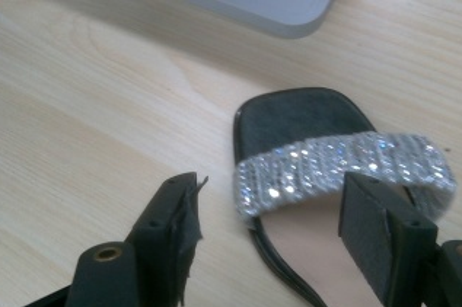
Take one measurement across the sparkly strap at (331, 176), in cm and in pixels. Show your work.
Real size ~ 9.5 cm
Endpoints: (235, 177), (452, 175)
Size in pixels = sqrt((452 - 235)**2 + (177 - 175)**2) = 217 px
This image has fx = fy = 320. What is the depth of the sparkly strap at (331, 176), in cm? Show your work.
Depth = focal length * real size / size in pixels = 320 * 9.5 / 217 = 14.0 cm
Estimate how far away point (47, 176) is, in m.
0.20
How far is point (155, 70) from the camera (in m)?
0.21
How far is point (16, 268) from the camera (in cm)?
18.2
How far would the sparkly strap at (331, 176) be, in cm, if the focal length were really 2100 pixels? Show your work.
Depth = focal length * real size / size in pixels = 2100 * 9.5 / 217 = 91.9 cm
